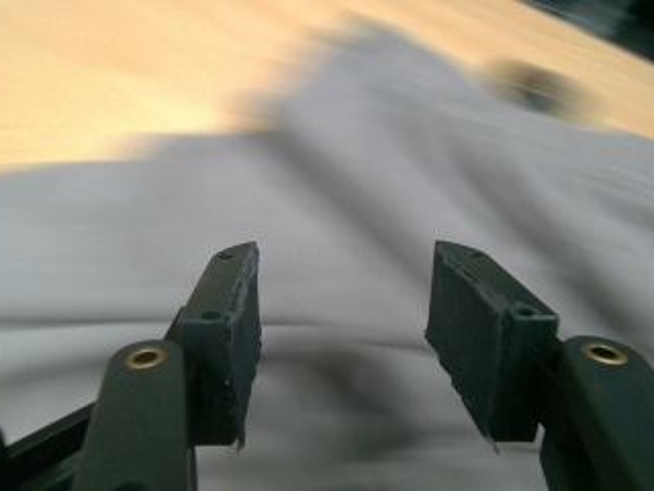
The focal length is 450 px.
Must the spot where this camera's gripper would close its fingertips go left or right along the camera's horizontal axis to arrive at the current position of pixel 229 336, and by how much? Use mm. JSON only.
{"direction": "left", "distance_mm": 19}

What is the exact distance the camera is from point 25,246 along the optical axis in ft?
0.566

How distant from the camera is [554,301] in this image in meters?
0.190

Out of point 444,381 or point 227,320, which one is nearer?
point 227,320

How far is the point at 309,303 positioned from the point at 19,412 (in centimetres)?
10.5

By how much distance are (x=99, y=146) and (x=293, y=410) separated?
15.1 centimetres

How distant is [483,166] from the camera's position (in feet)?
0.748

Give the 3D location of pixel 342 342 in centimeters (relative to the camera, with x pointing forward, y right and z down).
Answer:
(16.8, 0.6, 3.7)

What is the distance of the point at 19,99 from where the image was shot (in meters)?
0.215

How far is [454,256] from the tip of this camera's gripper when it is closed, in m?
0.030

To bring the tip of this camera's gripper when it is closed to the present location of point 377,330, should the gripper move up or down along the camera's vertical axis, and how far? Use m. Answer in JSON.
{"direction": "down", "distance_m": 0.026}

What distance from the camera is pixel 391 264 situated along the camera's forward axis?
0.190 metres

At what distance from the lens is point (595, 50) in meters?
0.300

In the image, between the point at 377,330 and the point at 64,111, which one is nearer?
the point at 377,330

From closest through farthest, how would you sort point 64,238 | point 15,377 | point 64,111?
point 15,377 → point 64,238 → point 64,111

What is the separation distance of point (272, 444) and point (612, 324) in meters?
0.145

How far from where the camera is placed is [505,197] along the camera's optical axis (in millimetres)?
218

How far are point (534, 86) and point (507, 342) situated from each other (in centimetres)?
24.6

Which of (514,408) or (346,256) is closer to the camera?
(514,408)

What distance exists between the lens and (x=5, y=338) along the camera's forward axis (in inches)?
5.98

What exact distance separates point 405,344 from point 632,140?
18.9cm

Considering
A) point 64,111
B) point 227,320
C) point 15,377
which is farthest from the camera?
point 64,111

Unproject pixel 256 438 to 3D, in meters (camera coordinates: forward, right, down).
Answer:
(0.146, -0.024, 0.064)

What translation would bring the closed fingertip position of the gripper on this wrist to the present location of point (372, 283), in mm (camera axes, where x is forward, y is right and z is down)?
(71, 15, 9)

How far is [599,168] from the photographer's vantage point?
238 mm

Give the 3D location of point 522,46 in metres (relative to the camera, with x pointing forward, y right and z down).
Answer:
(0.292, 0.126, -0.129)

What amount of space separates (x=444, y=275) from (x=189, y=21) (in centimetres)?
24.9
